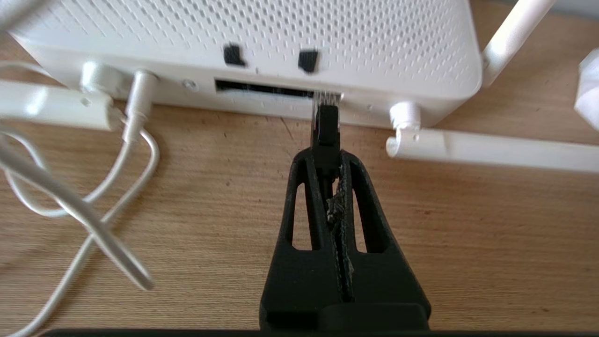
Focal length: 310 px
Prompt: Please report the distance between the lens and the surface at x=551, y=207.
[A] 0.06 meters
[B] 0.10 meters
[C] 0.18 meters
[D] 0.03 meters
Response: C

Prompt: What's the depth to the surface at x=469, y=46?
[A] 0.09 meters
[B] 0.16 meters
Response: B

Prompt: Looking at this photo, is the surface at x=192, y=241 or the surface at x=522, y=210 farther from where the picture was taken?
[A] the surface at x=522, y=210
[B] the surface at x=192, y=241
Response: A

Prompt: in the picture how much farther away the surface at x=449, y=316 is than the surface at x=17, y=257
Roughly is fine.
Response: 0.02 meters

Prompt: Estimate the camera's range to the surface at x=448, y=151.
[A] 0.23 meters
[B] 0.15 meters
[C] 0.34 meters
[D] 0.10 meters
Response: B

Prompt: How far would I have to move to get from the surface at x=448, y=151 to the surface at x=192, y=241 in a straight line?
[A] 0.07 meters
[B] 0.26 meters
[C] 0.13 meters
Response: C

